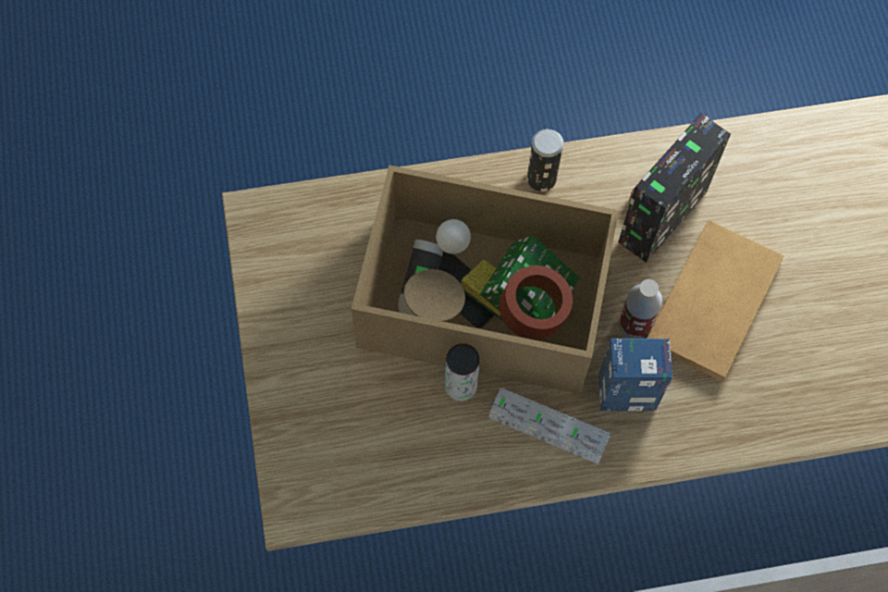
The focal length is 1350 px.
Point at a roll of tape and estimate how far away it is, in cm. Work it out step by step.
Position in the image: (542, 282)
Edge pixels: (519, 335), (552, 270)
Size in the image = sqrt((552 - 519)^2 + (335 - 270)^2) = 73 px
Real size: about 11.6 cm
Distance from the camera = focal length * real size / size in the image = 1350 * 11.6 / 73 = 214.5 cm
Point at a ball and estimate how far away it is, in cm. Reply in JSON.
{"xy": [453, 236], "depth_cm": 220.4}
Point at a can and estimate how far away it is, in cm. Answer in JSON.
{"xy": [545, 160], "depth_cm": 227.1}
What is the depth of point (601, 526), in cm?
290.4
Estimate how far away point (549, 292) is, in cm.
216.4
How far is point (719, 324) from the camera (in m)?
2.261
